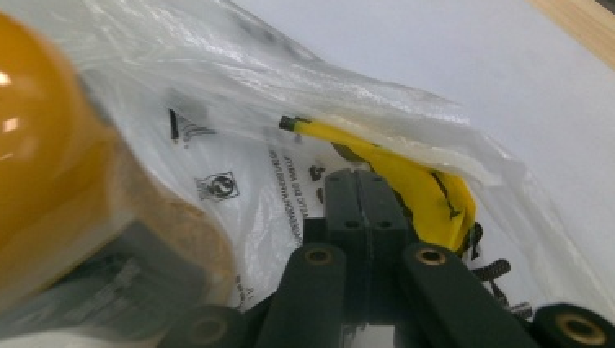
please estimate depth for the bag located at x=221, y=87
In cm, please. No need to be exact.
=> The z-distance from the camera to the bag located at x=221, y=87 is 20 cm.
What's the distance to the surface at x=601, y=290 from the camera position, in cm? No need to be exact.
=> Relative to the camera, the surface at x=601, y=290 sits at a depth of 16 cm.
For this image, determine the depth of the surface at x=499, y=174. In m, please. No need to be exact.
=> From the lens, the surface at x=499, y=174 is about 0.18 m away.
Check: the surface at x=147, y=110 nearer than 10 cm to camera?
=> no
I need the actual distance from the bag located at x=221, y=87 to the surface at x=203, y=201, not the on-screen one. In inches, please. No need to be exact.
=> The distance from the bag located at x=221, y=87 to the surface at x=203, y=201 is 3 in.
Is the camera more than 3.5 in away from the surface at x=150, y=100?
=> yes
